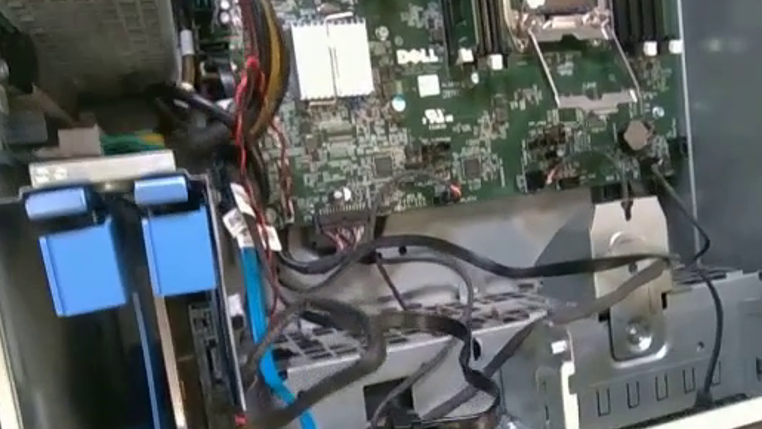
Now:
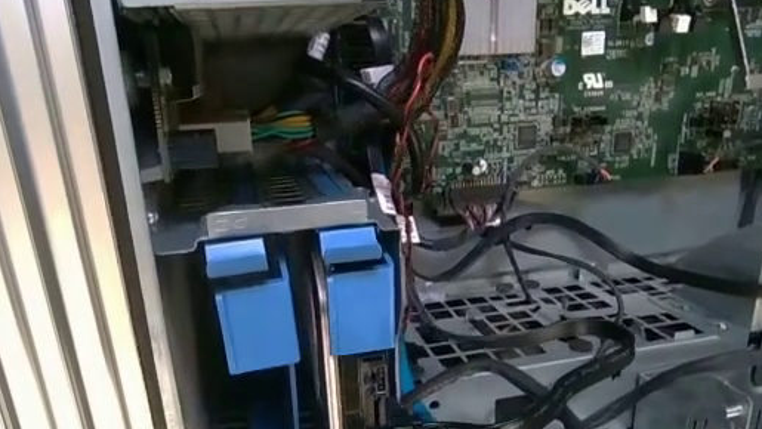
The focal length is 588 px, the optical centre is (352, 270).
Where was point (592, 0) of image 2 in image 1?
[421, 51]
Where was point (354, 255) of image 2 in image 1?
[163, 196]
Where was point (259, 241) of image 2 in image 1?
[80, 191]
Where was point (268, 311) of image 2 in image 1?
[91, 254]
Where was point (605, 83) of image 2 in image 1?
[446, 118]
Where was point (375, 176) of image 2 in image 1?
[232, 186]
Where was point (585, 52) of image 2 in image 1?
[423, 93]
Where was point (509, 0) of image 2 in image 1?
[346, 52]
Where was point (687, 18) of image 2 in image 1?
[499, 57]
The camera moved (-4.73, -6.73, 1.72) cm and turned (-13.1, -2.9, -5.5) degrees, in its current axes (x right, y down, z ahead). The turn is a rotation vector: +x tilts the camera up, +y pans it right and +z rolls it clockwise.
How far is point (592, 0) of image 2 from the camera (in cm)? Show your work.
Same point in image 1: (421, 51)
Lens distortion: small
Without the rotation = (421, 51) rotated by (13.1, 2.9, 5.5) degrees = (492, -112)
Disparity in y = -112 - 0 = -112 px
Pixels from centre = -112 - 270 = -382 px
Depth = (focal length · move down - pixels from centre · move ahead) / disparity = (588 · (-6.73) - (-382) · 1.72) / (-112) = (-3957.24 - (-657.04)) / (-112) = -3300.2 / (-112) = 29.5 cm
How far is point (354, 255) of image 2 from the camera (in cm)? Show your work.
Same point in image 1: (163, 196)
Lens distortion: small
Without the rotation = (163, 196) rotated by (13.1, 2.9, 5.5) degrees = (200, 38)
Disparity in y = 38 - 255 = -217 px
Pixels from centre = 38 - 270 = -232 px
Depth = (focal length · move down - pixels from centre · move ahead) / disparity = (588 · (-6.73) - (-232) · 1.72) / (-217) = (-3957.24 - (-399.04)) / (-217) = -3558.2 / (-217) = 16.4 cm
